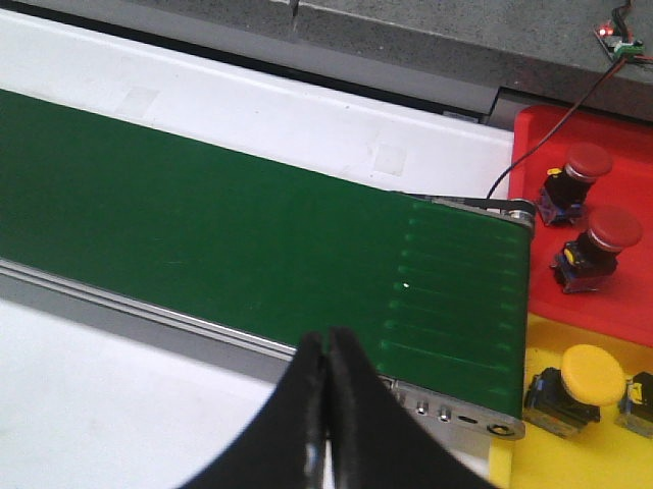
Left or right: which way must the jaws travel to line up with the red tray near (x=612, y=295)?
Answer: Right, no doubt.
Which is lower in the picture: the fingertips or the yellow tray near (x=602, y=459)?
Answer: In the picture, the yellow tray near (x=602, y=459) appears lower than the fingertips.
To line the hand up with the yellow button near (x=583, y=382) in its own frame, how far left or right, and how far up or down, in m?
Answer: It's 0.150m right and 0.118m down in the gripper's frame.
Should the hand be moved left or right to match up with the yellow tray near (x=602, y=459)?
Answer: Confirmed: right.
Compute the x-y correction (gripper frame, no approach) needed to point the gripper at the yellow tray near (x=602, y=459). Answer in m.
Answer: The sideways and vertical offset from the gripper's axis to the yellow tray near (x=602, y=459) is 0.187m right and 0.197m down.
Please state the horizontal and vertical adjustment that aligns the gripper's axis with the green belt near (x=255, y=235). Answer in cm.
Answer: The sideways and vertical offset from the gripper's axis to the green belt near (x=255, y=235) is 5.3cm left and 5.7cm down.
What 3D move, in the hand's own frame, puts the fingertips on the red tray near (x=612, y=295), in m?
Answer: The fingertips will meet the red tray near (x=612, y=295) after a gripper-frame move of 0.238m right, 0.128m down and 0.283m forward.
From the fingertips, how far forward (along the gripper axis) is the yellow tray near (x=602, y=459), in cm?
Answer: Approx. 17.4cm.
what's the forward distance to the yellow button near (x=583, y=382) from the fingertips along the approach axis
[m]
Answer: The yellow button near (x=583, y=382) is 0.154m ahead.
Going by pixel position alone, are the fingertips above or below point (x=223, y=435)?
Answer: In the photo, the fingertips are above point (x=223, y=435).
